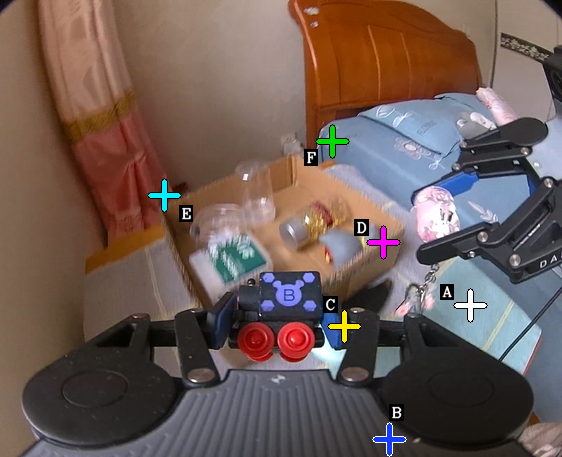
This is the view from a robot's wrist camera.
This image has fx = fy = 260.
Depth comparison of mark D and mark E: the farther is mark E.
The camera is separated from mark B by 4 centimetres.
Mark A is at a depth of 28 centimetres.
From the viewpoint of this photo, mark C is 11 centimetres away.
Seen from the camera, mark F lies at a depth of 99 centimetres.
